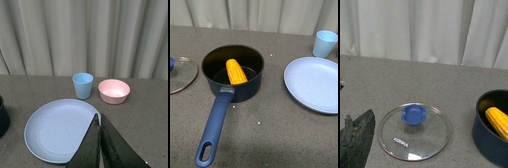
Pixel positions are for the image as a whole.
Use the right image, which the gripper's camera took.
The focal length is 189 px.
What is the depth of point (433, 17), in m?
0.641
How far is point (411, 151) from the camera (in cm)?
40.1
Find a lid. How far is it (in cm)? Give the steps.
Pixel: (413, 131)
Edges: (378, 132), (450, 132)
Span in the image = 450 - 378 = 72 px
Real span ≈ 16.8 cm
Depth = focal length × real span / span in the image = 189 × 16.8 / 72 = 44.1 cm
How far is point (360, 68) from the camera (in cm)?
67.5
